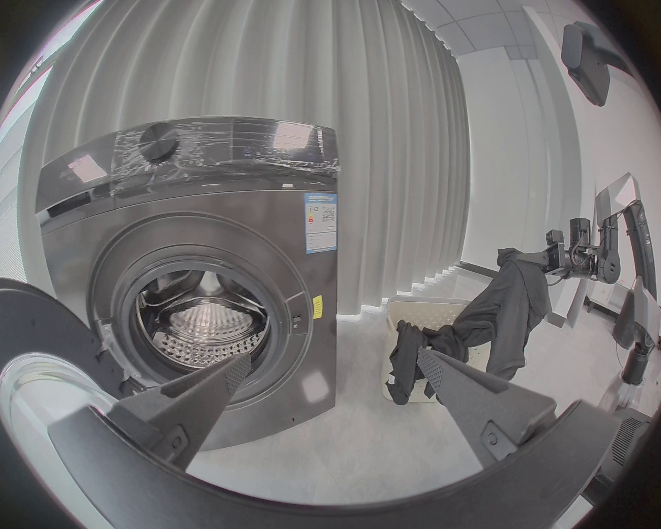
> Find which of the spot at pixel (x=462, y=286) and the spot at pixel (x=418, y=321) lies farther from the camera.
spot at pixel (x=462, y=286)
> The spot at pixel (x=224, y=159): less than 0.09 m from camera? True or false?
false
> What's farther from the viewpoint: the spot at pixel (x=486, y=334) or the spot at pixel (x=336, y=401)?
spot at pixel (x=336, y=401)
> Estimate the distance that separates the spot at pixel (x=320, y=386) and the spot at pixel (x=418, y=321). In metres, please.
0.477
> How much depth separates the spot at pixel (x=320, y=386) from the spot at pixel (x=374, y=293) (metres)?
0.714
> what is distance between the spot at pixel (x=486, y=334) and the spot at pixel (x=462, y=286)
In metres, please.
1.432
> how far between the spot at pixel (x=374, y=293) and the spot at pixel (x=224, y=159)
In metres, please.
1.123
